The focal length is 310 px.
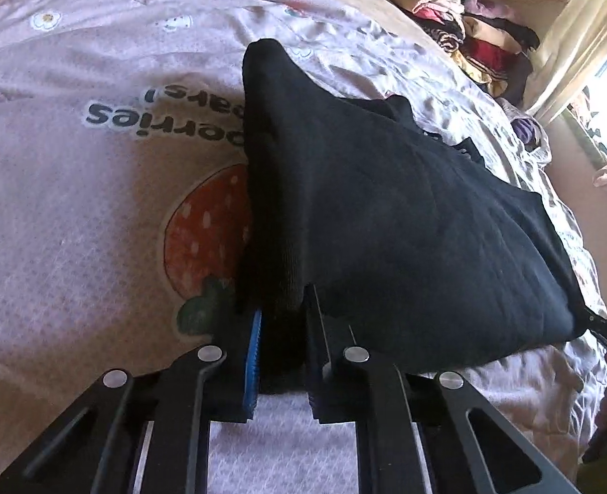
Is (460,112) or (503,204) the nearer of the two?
(503,204)

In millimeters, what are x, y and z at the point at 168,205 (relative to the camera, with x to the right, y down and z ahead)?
(-70, -21, 147)

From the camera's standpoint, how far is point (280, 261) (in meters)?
0.128

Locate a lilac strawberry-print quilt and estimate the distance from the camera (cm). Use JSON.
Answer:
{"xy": [33, 204], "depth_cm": 10.9}

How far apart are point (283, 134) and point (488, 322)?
17.6 centimetres

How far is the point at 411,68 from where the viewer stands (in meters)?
0.477

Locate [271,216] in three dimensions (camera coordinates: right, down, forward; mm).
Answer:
(-14, -14, 136)

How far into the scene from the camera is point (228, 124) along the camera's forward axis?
0.195 meters

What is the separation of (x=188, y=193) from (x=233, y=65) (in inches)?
5.72

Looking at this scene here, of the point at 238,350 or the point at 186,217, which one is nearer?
the point at 238,350

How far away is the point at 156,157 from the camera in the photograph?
0.511 ft

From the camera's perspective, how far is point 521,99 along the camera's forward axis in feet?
4.456

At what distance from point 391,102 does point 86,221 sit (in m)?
0.278

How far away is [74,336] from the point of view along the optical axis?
9.7cm

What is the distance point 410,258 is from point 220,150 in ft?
0.432

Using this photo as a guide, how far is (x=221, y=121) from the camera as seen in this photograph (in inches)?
7.57

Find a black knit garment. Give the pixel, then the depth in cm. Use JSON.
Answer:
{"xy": [406, 224], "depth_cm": 18.1}

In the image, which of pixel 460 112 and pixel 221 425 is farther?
pixel 460 112

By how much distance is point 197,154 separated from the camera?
6.71 inches
